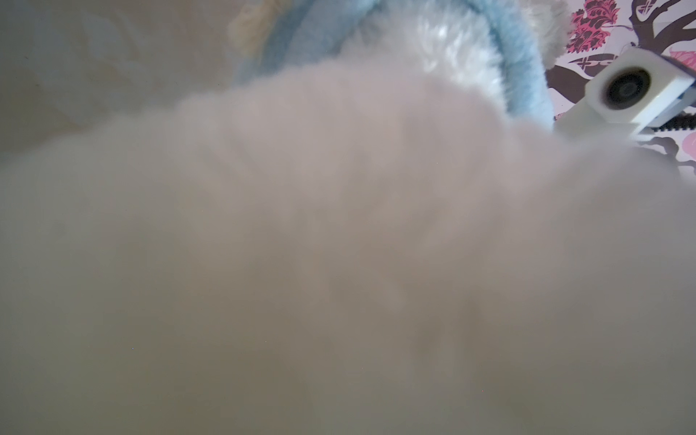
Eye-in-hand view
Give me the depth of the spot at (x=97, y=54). Roughly 10.6 cm.
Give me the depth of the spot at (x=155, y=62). Roughly 12.3 cm.
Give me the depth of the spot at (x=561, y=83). Roughly 51.2 cm.
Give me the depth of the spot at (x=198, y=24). Roughly 13.4 cm.
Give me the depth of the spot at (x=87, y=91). Roughly 10.5 cm.
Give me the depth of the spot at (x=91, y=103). Roughly 10.7 cm.
